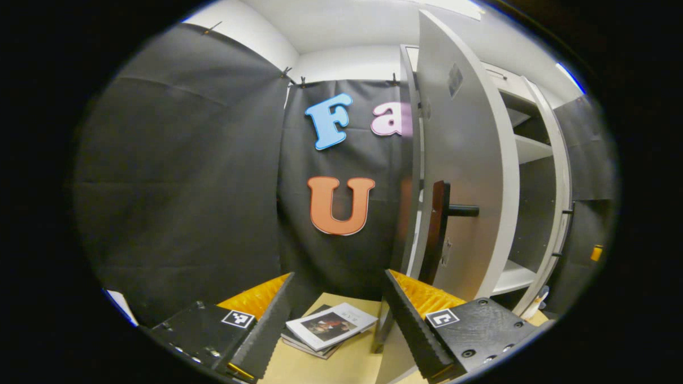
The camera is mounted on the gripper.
I'd like the distance from the camera to the spot at (374, 243). In cm, please. Answer in a sentence.

The camera is separated from the spot at (374, 243) by 82.3 cm.

What is the distance between the camera and the spot at (292, 143) in cm? Answer in a sentence.

From where the picture was taken, the spot at (292, 143) is about 91.0 cm away.

I'm wondering how far the spot at (277, 168) is from the spot at (304, 90). In cm, please. Answer in a sentence.

Going straight from the spot at (304, 90) to the spot at (277, 168) covers 60.4 cm.

Out of the spot at (226, 122) and the spot at (304, 90), which is closer in? Answer in a sentence.

Depth-wise, of the spot at (226, 122) and the spot at (304, 90), the nearer is the spot at (226, 122).

Estimate the true distance between the spot at (226, 122) and the spot at (318, 83). In cm, please. Answer in a sentence.

From the spot at (226, 122) to the spot at (318, 83) it is 65.4 cm.

